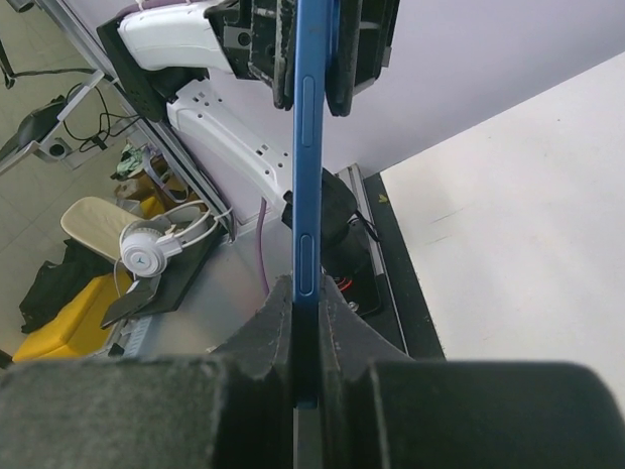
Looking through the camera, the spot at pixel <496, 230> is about 475 millimetres away.
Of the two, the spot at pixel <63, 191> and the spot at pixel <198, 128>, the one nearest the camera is the spot at pixel <198, 128>.
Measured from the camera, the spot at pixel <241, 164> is 481 millimetres away.
